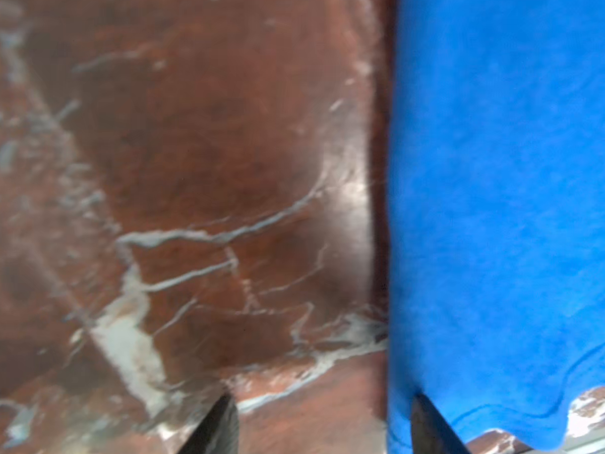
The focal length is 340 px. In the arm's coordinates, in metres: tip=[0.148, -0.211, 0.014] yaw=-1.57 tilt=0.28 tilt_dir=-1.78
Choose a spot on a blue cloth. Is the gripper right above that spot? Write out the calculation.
Blue cloth: pixel (598, 168)
Spot straight below the gripper: (310, 386)
Gap right in the image ≈ 0.070 m
Gap up in the image ≈ 0.061 m
Image right, in the arm's axes = (cos(yaw), sin(yaw)) = (cos(-1.57), sin(-1.57)) = (0.001, -1.000)
Image up, in the arm's axes = (-sin(yaw), cos(yaw)) = (1.000, 0.001)
Move = gap right · image right + gap up · image up = 0.070 · (0.001, -1.000) + 0.061 · (1.000, 0.001) = (0.061, -0.070) m
New position = tip + move = (0.148, -0.211) + (0.061, -0.070) = (0.209, -0.281) m
Distance to move = √(0.061² + (-0.070)²) = 0.093 m
Lined up (within 0.02 m)? 0.093 ≥ 0.02, so no
